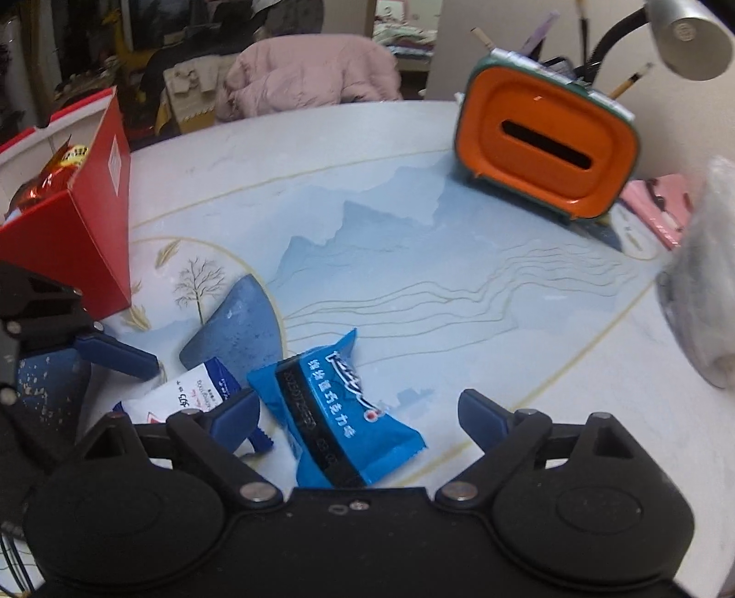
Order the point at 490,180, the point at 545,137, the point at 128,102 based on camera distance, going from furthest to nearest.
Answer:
the point at 128,102
the point at 490,180
the point at 545,137

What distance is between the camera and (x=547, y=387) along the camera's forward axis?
21.1 centimetres

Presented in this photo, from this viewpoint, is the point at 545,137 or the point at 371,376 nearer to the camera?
the point at 371,376

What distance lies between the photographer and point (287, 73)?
0.756 meters

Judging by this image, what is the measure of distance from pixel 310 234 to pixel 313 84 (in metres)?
0.702

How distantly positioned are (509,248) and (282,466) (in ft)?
0.855

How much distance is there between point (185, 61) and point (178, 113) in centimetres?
29.4

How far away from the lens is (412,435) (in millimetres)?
164

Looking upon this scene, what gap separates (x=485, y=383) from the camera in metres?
0.210

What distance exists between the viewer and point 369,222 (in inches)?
11.50

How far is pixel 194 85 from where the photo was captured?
48.68 inches

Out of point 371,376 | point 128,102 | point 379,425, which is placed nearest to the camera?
point 379,425

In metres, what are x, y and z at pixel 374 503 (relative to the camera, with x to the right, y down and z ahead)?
(0.003, 0.034, 0.055)

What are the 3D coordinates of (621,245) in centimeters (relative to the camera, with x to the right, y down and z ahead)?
(32.4, -8.5, 32.7)

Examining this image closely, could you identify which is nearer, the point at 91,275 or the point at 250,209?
the point at 91,275

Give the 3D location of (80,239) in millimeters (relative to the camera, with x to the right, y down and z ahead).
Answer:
(-172, -46, 155)

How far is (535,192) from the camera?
1.021 feet

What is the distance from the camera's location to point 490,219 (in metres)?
0.315

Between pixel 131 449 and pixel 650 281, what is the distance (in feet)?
1.531

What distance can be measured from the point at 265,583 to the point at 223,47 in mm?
1964

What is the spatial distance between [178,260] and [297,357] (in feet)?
0.498

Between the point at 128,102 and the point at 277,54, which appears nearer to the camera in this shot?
the point at 277,54

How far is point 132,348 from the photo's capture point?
6.61 inches
